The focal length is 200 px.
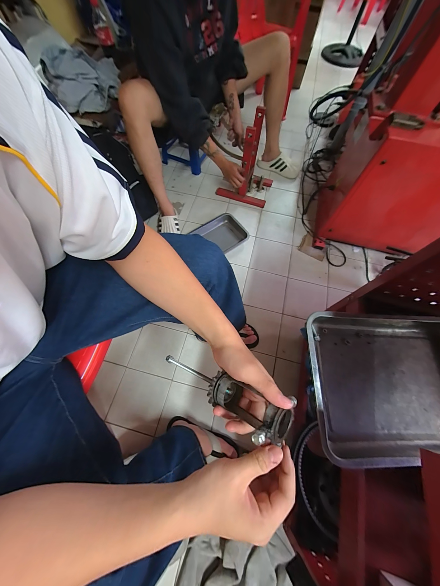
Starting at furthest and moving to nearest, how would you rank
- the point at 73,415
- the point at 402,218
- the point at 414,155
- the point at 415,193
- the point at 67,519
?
1. the point at 402,218
2. the point at 415,193
3. the point at 414,155
4. the point at 73,415
5. the point at 67,519

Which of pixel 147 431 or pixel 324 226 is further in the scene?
pixel 324 226

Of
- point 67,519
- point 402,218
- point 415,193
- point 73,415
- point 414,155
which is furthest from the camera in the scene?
point 402,218

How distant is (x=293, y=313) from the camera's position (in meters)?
0.94

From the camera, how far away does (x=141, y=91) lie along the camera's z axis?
64.0 centimetres

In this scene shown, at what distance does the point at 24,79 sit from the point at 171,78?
0.80 metres

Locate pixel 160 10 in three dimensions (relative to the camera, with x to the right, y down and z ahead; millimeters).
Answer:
(-167, -787, 569)

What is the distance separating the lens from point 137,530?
0.701 feet

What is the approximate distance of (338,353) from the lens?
480 mm

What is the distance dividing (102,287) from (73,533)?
0.32 metres

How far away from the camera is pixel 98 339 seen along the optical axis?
428 millimetres

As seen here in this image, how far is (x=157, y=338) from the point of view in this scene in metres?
0.88

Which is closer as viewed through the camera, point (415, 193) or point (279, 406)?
point (279, 406)

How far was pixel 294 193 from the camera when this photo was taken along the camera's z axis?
1.21 metres

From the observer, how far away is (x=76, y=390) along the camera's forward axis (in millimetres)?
432

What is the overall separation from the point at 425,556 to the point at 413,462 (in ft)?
0.70

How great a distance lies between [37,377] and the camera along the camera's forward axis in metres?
0.37

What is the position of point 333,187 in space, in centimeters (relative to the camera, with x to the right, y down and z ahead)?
(54.1, -50.2, 97.0)

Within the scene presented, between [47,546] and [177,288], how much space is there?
1.006 ft

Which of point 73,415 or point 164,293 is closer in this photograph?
point 164,293

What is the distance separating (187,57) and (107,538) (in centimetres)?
120.7

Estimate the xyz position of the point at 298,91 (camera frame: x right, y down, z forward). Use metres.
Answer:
(0.588, -1.511, 1.531)

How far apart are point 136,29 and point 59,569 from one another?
4.108 ft
